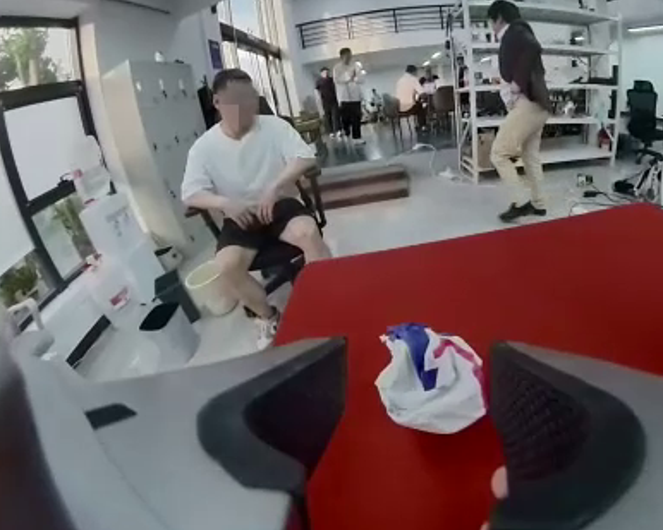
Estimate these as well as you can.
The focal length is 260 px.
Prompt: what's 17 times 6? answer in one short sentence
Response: 17 times 6 is 102.

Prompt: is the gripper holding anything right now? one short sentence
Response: No, the jaws are open and not holding anything.

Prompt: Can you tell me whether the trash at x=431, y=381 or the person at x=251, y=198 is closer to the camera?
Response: the trash

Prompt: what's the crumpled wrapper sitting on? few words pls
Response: on the red tabletop

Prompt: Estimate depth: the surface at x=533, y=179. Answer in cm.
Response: 152cm

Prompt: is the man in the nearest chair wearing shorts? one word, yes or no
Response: Yes

